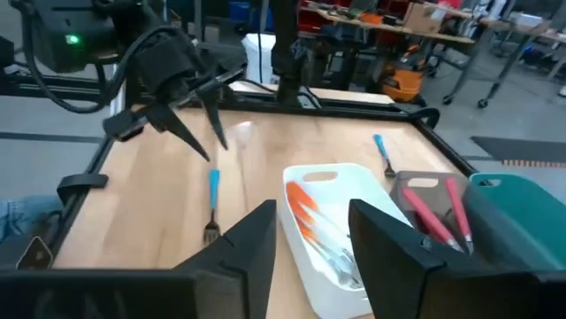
depth to the spot at (414, 293) - 0.063 meters
Euclidean distance the spot at (11, 176) to the spot at (357, 234) - 1.994 meters
further back: the spot at (11, 176) or the spot at (357, 234) - the spot at (11, 176)
the spot at (237, 100) range from camera - 0.678 meters
the spot at (414, 293) → the spot at (237, 100) length - 0.653 meters
